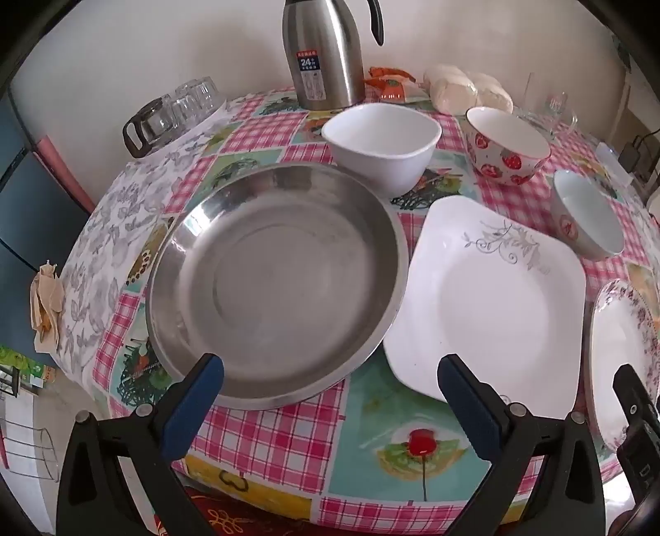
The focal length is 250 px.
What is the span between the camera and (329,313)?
7.76 inches

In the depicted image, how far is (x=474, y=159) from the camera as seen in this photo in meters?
0.234

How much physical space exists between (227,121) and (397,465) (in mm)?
591

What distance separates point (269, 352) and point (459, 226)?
0.189 m

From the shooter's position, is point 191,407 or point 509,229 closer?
point 191,407

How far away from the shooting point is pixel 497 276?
18.2 centimetres

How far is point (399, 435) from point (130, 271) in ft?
1.164

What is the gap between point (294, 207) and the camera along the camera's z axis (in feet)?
0.836

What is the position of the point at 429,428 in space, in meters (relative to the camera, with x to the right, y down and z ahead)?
(0.069, 0.099, 0.144)

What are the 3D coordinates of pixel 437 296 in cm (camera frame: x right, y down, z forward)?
(8.4, 1.0, 18.2)

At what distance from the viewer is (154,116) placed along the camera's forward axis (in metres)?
0.376

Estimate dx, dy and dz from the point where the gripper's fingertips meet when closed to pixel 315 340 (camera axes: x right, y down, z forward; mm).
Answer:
(-10, 8, 58)

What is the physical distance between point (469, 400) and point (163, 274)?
25.9cm

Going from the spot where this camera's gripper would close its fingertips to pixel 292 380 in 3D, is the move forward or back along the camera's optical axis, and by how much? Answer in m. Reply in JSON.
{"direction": "forward", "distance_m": 0.039}

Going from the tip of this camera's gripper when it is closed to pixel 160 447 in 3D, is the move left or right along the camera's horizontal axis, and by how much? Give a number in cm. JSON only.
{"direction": "left", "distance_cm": 4.8}

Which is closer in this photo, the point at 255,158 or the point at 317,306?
the point at 317,306

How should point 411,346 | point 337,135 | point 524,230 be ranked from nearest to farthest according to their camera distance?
point 411,346 < point 524,230 < point 337,135

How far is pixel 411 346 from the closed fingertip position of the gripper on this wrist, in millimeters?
56

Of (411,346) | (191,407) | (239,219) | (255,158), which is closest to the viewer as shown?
(191,407)

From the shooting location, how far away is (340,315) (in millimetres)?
195

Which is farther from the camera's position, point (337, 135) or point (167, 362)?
point (337, 135)

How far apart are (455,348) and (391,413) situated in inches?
2.56

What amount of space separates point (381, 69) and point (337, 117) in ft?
0.918

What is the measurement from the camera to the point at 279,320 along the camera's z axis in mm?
201

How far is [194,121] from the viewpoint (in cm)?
41.0

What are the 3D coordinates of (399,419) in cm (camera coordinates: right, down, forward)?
(4.9, 9.3, 15.1)

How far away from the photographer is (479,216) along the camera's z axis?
190 millimetres
